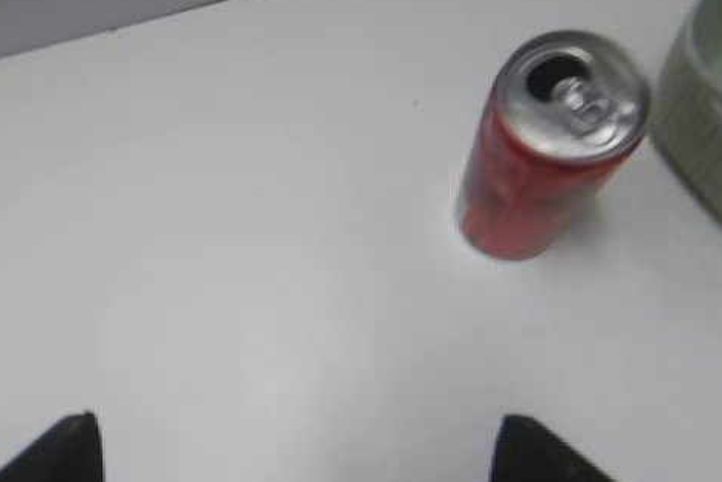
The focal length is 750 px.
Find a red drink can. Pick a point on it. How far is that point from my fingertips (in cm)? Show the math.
Where the fingertips would meet: pixel (295, 475), depth ≈ 12.0 cm
Red drink can: pixel (548, 143), depth ≈ 26.8 cm
Ahead = object depth − fingertip depth = 26.8 − 12.0 = 14.8 cm
Right of the fingertips ≈ 9.3 cm
Down from the fingertips ≈ -7.9 cm
Distance = √(ahead² + right² + down²) = √(14.8² + 9.3² + (-7.9)²) = 19.2 cm
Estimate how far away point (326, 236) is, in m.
0.41
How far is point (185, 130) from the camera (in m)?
0.44
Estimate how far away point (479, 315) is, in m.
0.39
